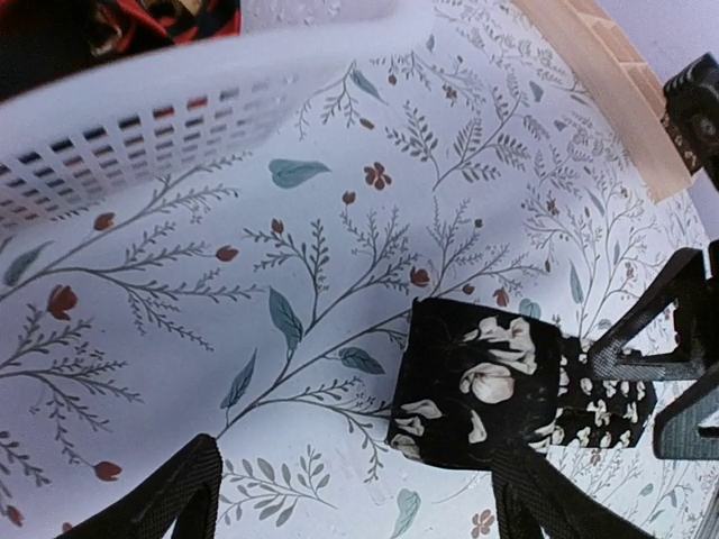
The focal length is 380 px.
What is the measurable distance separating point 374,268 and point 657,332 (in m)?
0.28

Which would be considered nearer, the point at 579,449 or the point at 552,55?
the point at 579,449

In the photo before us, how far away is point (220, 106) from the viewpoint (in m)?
0.11

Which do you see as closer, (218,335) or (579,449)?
(218,335)

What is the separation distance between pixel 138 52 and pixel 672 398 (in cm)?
46.6

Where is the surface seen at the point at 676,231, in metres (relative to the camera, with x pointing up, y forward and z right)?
(0.039, 0.348, 0.384)

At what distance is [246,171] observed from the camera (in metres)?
0.18

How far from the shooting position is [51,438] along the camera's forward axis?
0.374 feet

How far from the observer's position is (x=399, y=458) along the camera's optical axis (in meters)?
0.16

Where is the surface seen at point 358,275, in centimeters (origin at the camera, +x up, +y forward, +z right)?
(-0.6, 18.6, 0.1)

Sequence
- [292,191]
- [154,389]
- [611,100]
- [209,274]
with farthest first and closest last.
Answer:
[611,100] → [292,191] → [209,274] → [154,389]

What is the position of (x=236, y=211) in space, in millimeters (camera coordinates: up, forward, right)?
(25, 175, -57)

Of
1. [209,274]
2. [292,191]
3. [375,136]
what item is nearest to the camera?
[209,274]

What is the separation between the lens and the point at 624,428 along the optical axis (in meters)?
0.21

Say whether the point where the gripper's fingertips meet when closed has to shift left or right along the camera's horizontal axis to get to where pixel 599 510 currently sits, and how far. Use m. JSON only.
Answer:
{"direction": "right", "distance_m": 0.046}

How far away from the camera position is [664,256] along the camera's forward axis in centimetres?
31.5

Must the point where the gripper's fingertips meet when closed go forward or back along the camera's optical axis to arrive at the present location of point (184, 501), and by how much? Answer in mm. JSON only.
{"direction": "back", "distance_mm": 24}

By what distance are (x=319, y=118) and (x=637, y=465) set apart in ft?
1.13

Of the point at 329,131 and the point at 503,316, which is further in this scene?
the point at 329,131

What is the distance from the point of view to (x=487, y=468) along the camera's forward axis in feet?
0.41

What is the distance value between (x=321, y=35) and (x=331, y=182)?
0.11 metres

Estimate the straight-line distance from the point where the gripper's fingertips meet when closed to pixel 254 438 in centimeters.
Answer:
7.2

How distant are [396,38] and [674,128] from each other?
0.40 metres

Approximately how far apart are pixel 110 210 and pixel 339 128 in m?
0.13

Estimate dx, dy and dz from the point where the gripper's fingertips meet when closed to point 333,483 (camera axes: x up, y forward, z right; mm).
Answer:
(-45, 57, -11)

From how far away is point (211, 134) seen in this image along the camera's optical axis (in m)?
0.13

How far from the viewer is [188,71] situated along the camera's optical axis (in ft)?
0.23
